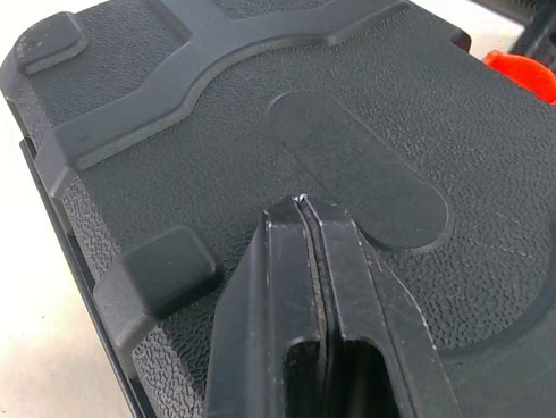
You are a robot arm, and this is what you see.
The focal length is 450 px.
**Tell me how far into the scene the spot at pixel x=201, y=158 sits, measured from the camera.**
That's 12.6 centimeters.

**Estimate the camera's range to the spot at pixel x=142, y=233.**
Estimated at 11.4 centimeters.

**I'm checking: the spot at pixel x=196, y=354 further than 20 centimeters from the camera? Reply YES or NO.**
NO.

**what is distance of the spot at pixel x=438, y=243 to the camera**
Close to 10.6 centimeters.

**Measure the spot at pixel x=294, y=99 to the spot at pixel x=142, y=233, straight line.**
It's about 6.1 centimeters.

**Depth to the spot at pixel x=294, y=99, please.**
It's about 13.8 centimeters away.

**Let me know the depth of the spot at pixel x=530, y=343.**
Roughly 9.6 centimeters from the viewpoint.

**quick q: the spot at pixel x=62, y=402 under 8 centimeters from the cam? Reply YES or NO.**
NO.

